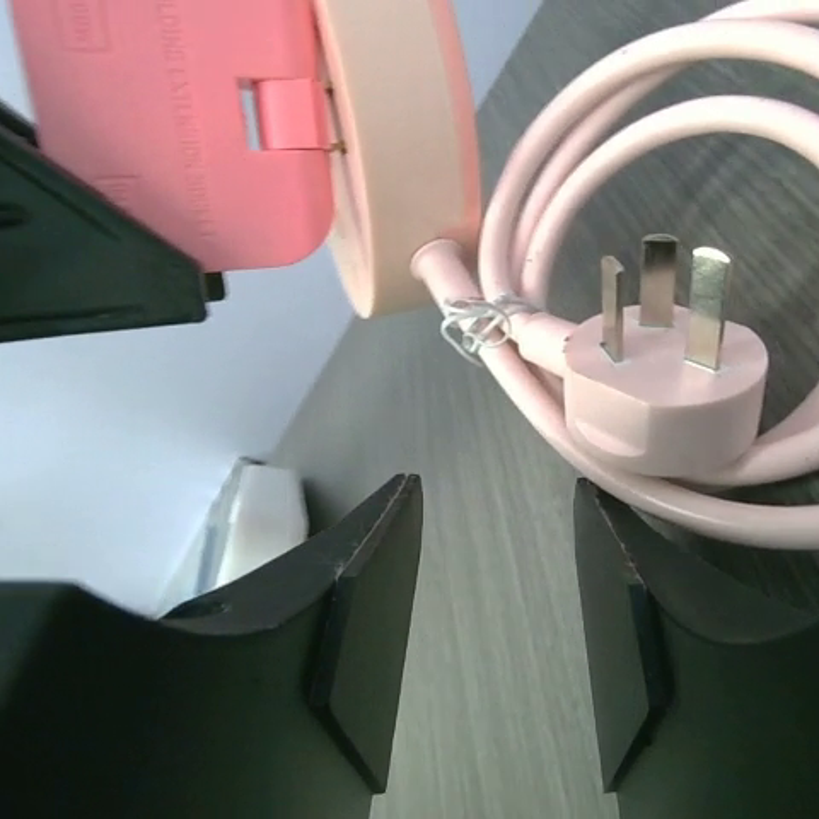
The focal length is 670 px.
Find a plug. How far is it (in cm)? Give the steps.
Location: (666, 379)
Endpoints: (567, 342), (766, 372)
Size in the image = sqrt((766 - 567)^2 + (372 - 342)^2) = 201 px
True size: about 3.3 cm
Depth = focal length * true size / size in the image = 670 * 3.3 / 201 = 11.0 cm
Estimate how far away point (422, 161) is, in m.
0.143
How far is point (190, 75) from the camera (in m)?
0.131
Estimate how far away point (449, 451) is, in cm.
24.5
